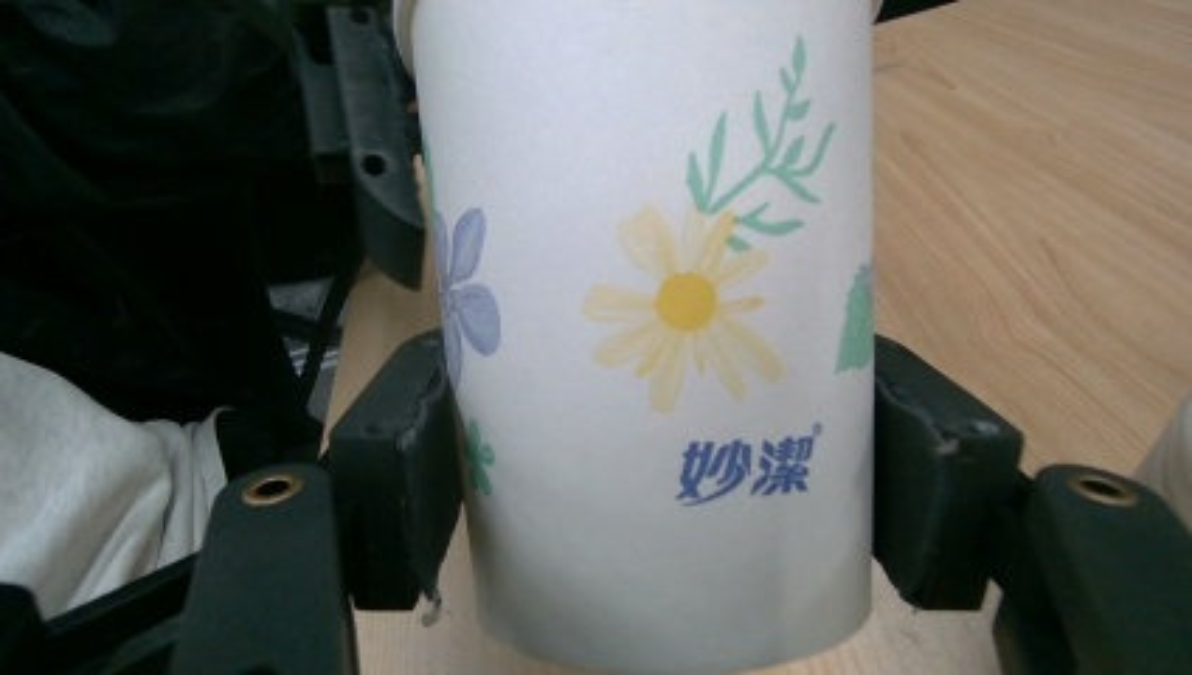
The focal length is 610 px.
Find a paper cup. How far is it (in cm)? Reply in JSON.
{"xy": [648, 127], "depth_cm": 6.1}
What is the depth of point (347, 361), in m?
0.33
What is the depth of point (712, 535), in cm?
6.7
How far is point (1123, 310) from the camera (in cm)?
24.6
